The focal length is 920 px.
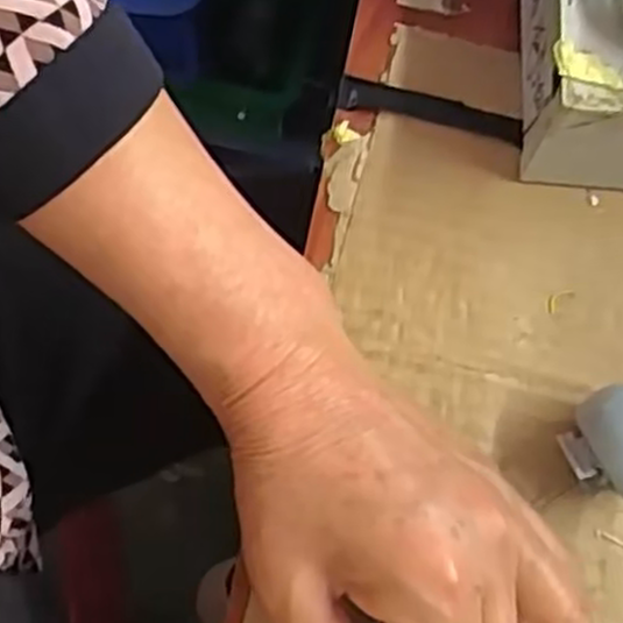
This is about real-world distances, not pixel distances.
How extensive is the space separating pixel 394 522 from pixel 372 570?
1.4 cm

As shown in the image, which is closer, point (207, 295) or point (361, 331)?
point (207, 295)

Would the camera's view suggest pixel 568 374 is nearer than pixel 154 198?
No

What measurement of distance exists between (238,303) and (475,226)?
0.374ft

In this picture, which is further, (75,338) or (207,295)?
(75,338)

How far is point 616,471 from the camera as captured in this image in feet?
0.998

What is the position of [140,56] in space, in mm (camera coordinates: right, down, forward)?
(-52, -77, 272)

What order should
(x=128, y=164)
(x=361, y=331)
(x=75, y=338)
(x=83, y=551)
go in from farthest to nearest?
(x=83, y=551)
(x=75, y=338)
(x=361, y=331)
(x=128, y=164)

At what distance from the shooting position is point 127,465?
18.30 inches

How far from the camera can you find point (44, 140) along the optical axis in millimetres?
249

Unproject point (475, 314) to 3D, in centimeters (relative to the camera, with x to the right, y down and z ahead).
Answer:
(5.9, 0.1, 33.5)

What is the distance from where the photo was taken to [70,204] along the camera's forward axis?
0.847 ft

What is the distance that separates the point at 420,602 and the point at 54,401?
24.6cm

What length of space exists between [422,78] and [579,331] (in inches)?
4.49

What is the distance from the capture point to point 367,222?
1.131ft

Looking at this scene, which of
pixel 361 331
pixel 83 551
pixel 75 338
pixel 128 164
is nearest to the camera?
pixel 128 164

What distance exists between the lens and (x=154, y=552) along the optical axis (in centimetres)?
88.4

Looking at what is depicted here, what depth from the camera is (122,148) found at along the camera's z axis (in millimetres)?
255

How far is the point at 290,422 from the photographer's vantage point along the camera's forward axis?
27.0 cm

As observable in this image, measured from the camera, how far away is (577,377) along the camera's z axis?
332 mm

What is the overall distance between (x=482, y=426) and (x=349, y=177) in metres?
0.104

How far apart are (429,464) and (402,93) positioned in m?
0.152

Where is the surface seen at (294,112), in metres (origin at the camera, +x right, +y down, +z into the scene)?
(-0.014, -0.163, 0.746)
